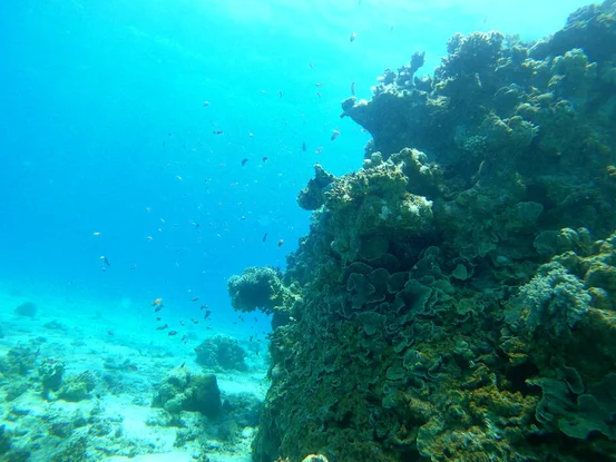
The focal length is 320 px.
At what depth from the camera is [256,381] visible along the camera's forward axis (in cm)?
1798

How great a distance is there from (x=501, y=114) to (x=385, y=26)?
25.8 metres

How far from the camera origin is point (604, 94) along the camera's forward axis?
7470mm

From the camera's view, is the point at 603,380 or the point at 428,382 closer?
the point at 603,380

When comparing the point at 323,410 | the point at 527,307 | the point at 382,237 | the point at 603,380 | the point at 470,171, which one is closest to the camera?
the point at 603,380

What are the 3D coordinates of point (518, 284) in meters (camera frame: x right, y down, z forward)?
(3.74, 0.94, 5.75)

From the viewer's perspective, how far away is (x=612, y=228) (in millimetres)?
5974

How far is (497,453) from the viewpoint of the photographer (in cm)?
365

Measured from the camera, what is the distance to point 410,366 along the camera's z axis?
5.00m

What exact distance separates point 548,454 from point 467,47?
30.9 feet

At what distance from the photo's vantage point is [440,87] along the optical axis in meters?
9.45

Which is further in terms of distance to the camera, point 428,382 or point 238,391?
point 238,391

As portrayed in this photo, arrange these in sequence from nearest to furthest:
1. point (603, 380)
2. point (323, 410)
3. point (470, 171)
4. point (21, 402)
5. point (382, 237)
point (603, 380) → point (323, 410) → point (382, 237) → point (470, 171) → point (21, 402)

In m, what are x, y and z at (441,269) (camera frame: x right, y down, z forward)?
(2.74, 0.79, 6.58)

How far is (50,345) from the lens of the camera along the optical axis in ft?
64.9

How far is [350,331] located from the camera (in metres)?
6.47

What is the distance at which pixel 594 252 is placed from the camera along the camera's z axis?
516 centimetres

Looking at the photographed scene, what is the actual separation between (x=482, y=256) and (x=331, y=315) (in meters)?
3.37

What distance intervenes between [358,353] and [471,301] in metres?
2.23

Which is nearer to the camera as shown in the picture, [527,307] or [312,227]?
[527,307]

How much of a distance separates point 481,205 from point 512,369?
342cm

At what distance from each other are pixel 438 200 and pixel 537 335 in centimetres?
348

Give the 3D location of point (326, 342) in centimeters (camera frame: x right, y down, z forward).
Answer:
(40, 238, 684)
